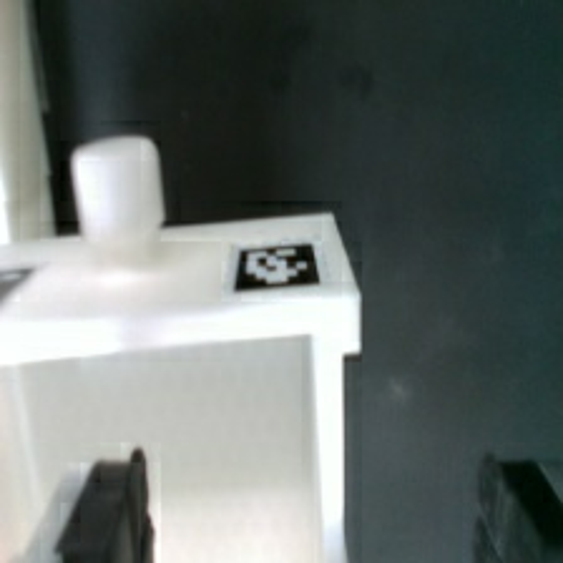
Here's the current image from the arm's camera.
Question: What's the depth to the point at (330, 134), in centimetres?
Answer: 17.0 centimetres.

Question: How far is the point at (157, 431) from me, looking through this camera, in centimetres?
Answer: 15.0 centimetres.

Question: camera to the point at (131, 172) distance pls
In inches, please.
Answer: 3.7 inches.

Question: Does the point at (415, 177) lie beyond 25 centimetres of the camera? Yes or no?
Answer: No.

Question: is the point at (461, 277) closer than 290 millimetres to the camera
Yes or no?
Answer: Yes.

